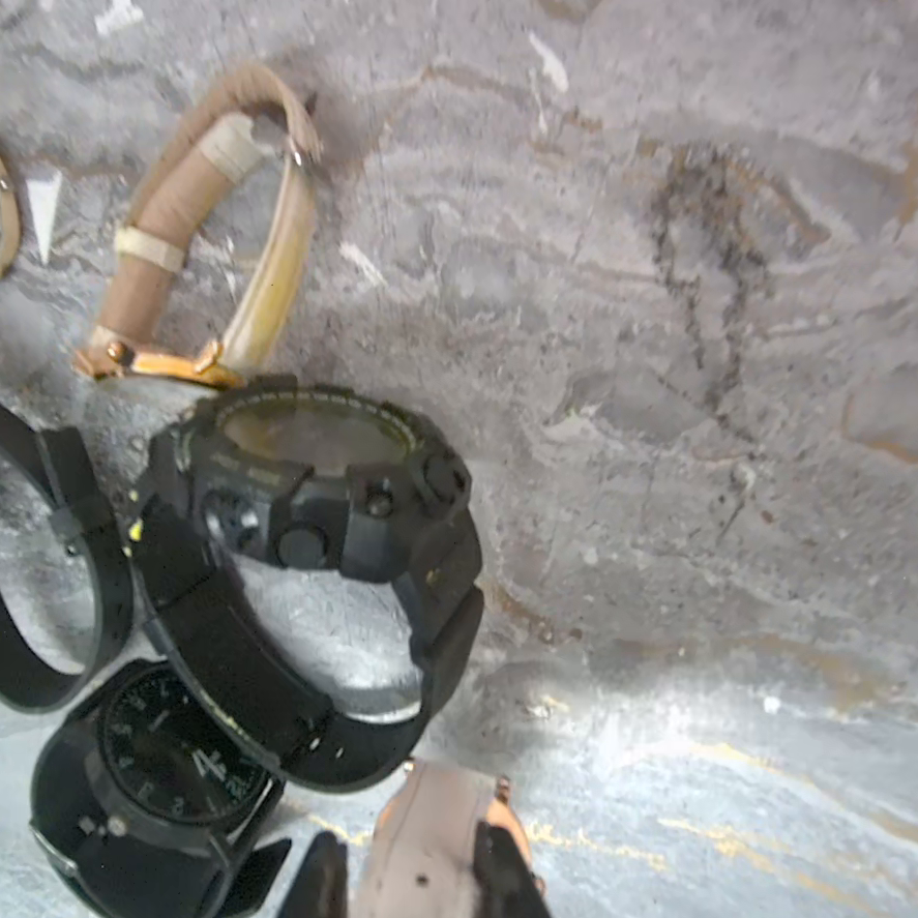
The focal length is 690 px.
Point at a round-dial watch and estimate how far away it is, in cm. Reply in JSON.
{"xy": [150, 799], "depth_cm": 14.4}
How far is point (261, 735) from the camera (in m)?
0.153
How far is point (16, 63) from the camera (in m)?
0.176
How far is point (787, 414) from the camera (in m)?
0.144
